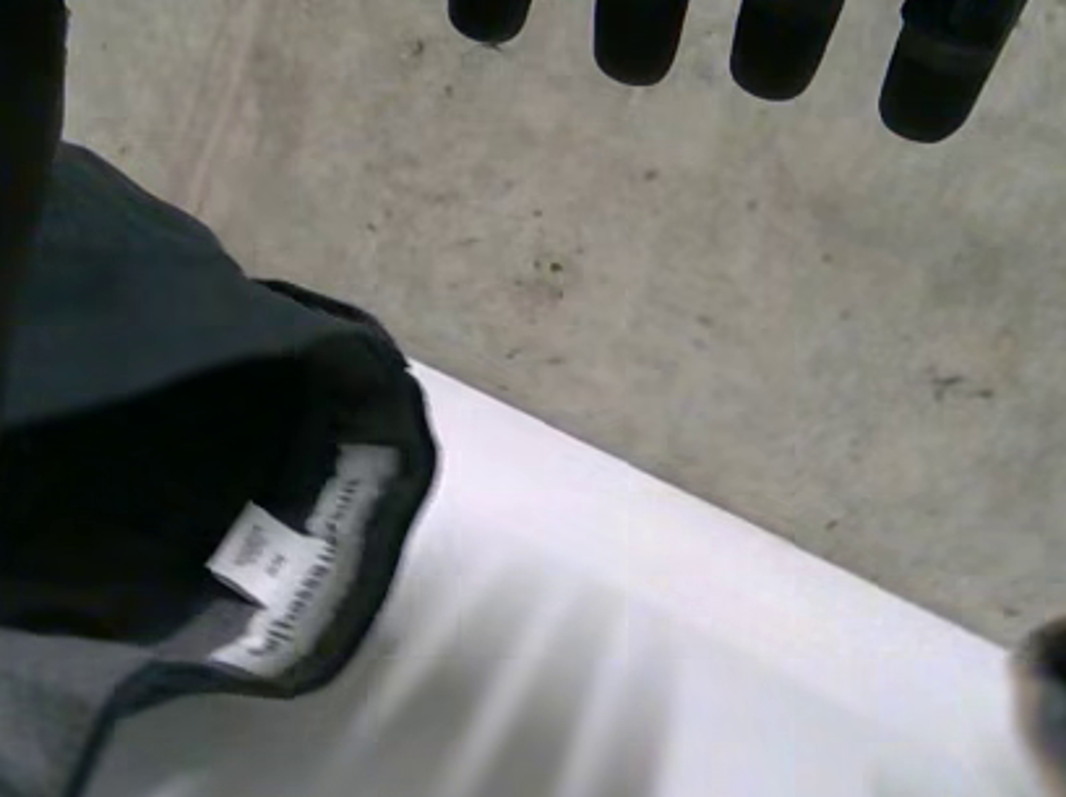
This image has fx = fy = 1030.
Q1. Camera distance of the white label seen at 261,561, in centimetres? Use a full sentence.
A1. From the viewpoint of this photo, the white label seen at 261,561 is 24.1 centimetres away.

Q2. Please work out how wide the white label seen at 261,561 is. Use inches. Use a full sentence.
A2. The physical width of the white label seen at 261,561 comes out to 0.8 inches.

